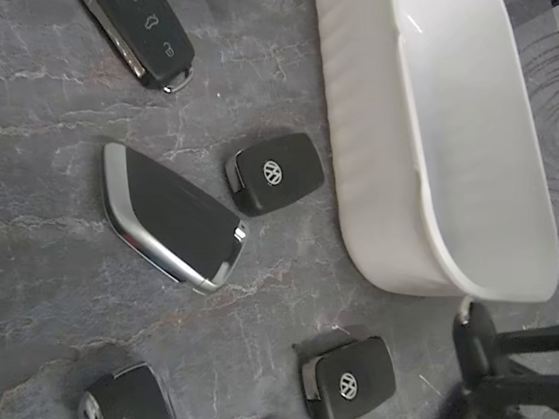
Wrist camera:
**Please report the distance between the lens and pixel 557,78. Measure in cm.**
Approx. 68.6 centimeters

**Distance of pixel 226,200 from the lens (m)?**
Approx. 0.245 meters

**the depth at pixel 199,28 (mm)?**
Approx. 261 millimeters

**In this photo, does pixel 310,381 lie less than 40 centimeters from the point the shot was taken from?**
Yes

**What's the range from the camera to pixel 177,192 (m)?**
Approx. 0.208 meters

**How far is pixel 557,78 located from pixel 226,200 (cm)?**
Approx. 60.3 centimeters

